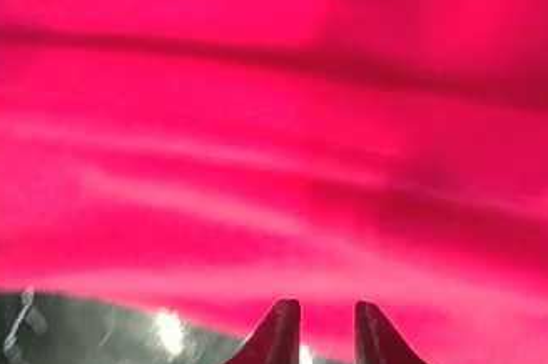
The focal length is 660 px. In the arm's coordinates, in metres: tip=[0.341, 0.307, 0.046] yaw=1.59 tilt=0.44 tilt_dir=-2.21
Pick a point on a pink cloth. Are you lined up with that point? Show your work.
Pink cloth: pixel (510, 84)
Where the gripper would land: (353, 267)
Gap right in the image ≈ 0.031 m
Gap up in the image ≈ 0.049 m
Image right, in the arm's axes = (cos(yaw), sin(yaw)) = (cos(1.59), sin(1.59)) = (-0.019, 1.000)
Image up, in the arm's axes = (-sin(yaw), cos(yaw)) = (-1.000, -0.019)
Move = gap right · image right + gap up · image up = 0.031 · (-0.019, 1.000) + 0.049 · (-1.000, -0.019) = (-0.050, 0.030) m
New position = tip + move = (0.341, 0.307) + (-0.050, 0.030) = (0.291, 0.337) m
Distance to move = √((-0.050)² + 0.030²) = 0.058 m
Lined up (within 0.02 m)? 0.058 ≥ 0.02, so no
